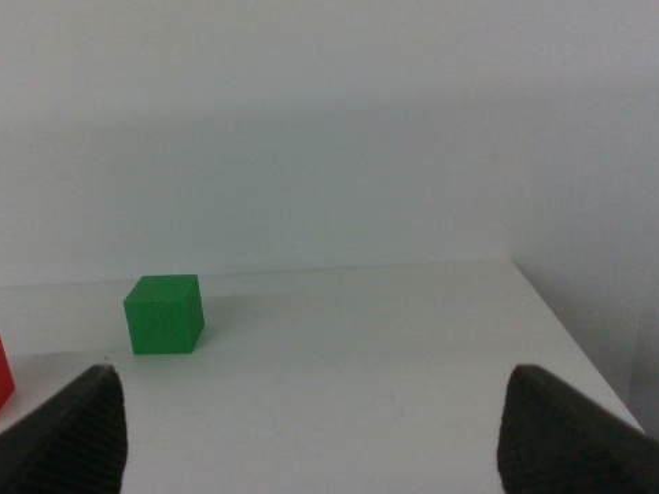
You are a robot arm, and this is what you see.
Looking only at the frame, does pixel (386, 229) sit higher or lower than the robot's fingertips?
Higher
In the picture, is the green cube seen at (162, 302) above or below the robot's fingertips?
Above
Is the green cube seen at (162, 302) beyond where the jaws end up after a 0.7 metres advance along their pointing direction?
No
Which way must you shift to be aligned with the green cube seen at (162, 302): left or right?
left
